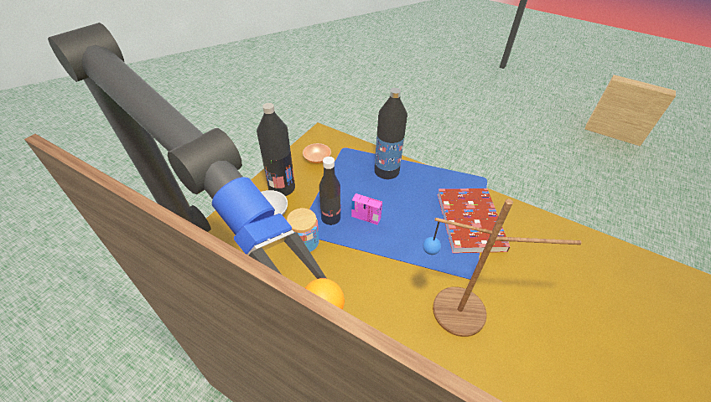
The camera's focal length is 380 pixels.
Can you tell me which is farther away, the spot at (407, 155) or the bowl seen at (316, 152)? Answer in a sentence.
Comparing the bowl seen at (316, 152) and the spot at (407, 155), the more distant object is the spot at (407, 155).

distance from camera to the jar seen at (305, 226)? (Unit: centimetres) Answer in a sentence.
The jar seen at (305, 226) has a depth from the camera of 101.6 centimeters.

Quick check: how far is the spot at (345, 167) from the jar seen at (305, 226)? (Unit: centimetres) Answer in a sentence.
The spot at (345, 167) and the jar seen at (305, 226) sit about 38.5 centimeters from each other.

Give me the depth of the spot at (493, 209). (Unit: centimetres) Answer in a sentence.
The spot at (493, 209) is at a depth of 118.0 centimeters.

